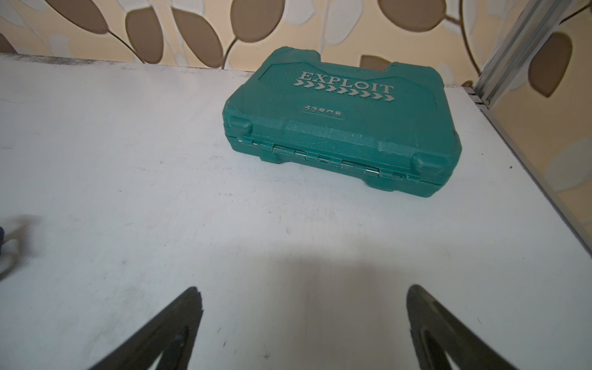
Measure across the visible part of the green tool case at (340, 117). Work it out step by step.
Actual span ≈ 23.7 cm
Opposite edges: (227, 99), (459, 137)
Span in pixels = √((459 - 227)² + (137 - 99)²) = 235 px
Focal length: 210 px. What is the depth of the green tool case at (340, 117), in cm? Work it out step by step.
Distance = focal length · actual span / span in pixels = 210 · 23.7 / 235 = 21.2 cm
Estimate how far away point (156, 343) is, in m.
0.07
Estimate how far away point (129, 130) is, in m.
0.28
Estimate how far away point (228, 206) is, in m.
0.21
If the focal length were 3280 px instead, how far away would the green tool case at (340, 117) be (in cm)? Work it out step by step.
Distance = focal length · actual span / span in pixels = 3280 · 23.7 / 235 = 330.8 cm
